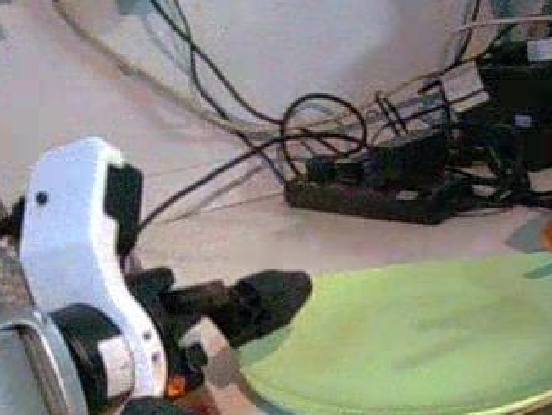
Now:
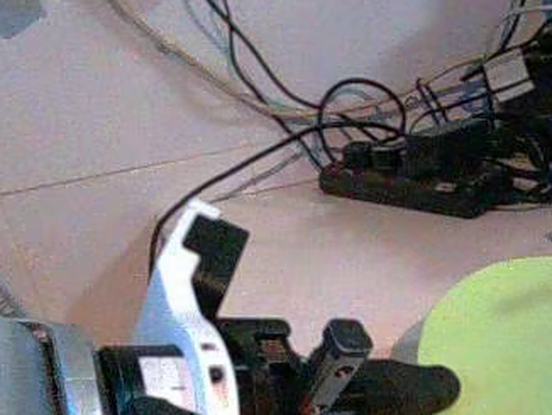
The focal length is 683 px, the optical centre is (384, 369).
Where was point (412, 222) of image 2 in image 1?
[377, 231]
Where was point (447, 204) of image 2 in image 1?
[410, 212]
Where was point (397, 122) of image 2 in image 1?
[358, 135]
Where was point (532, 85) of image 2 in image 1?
[487, 96]
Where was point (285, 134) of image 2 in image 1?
[248, 148]
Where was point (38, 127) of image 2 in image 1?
[1, 150]
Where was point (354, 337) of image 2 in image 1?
moved
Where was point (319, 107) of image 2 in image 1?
[281, 123]
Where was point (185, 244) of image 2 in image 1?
moved
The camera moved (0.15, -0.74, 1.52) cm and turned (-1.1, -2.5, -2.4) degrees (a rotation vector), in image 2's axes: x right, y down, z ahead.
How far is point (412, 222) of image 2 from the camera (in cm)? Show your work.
In image 1: (377, 231)
Lens distortion: small
Corrected for the turn = (377, 231) rotated by (1.1, 2.5, 2.4) degrees = (413, 218)
Parallax in y = 218 − 222 = -4 px, too small to triangulate
Depth ≈ 62.4 cm
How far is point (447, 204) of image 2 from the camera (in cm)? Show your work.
In image 1: (410, 212)
Lens distortion: small
Corrected for the turn = (410, 212) rotated by (1.1, 2.5, 2.4) degrees = (447, 200)
Parallax in y = 200 − 204 = -4 px, too small to triangulate
Depth ≈ 61.3 cm
